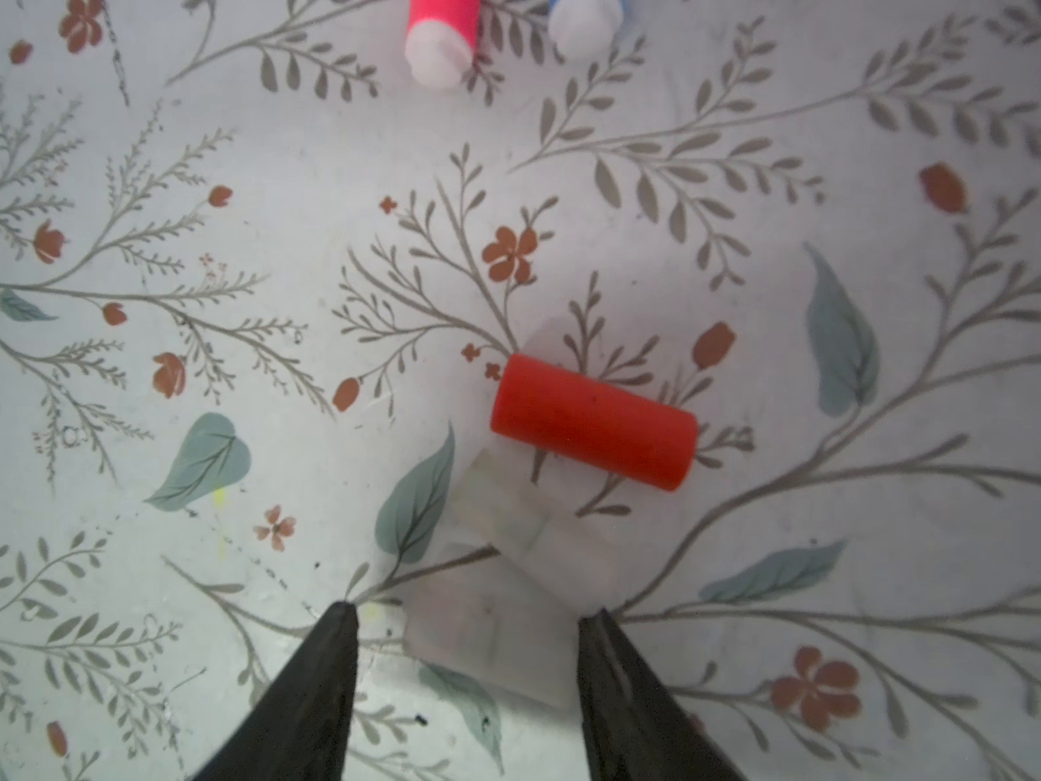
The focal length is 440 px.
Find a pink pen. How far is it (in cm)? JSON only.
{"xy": [429, 44], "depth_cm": 9.5}
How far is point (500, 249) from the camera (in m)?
0.102
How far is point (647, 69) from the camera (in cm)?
9.6
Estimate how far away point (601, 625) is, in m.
0.084
